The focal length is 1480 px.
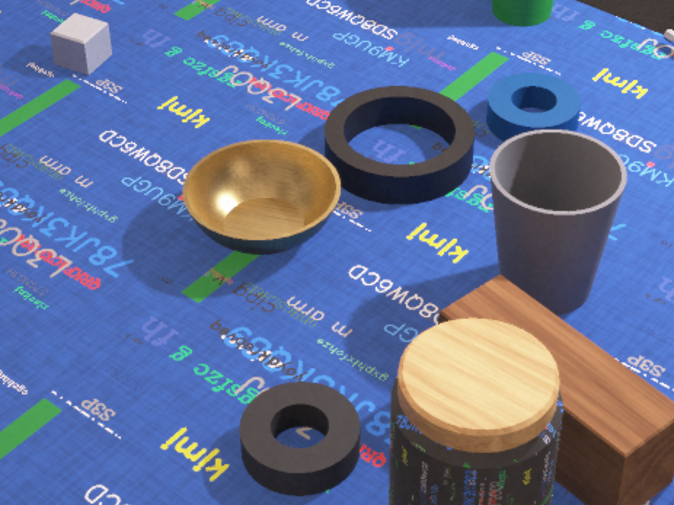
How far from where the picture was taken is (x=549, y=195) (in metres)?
0.909

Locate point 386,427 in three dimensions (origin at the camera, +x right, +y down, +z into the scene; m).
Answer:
(0.028, 0.098, 0.832)

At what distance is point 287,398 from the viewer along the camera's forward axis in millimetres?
824

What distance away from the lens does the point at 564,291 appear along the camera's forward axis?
880 millimetres

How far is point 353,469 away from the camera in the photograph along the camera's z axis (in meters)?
0.808

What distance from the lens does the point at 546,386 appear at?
2.192 ft

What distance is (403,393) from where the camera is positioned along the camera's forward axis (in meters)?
0.668

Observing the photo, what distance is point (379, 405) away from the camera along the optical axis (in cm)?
84.5

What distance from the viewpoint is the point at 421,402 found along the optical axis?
662mm

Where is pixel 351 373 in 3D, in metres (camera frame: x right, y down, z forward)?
(0.009, 0.070, 0.863)

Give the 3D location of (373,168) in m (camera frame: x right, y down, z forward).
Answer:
(0.024, -0.055, 0.967)

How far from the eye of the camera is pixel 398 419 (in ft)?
2.229
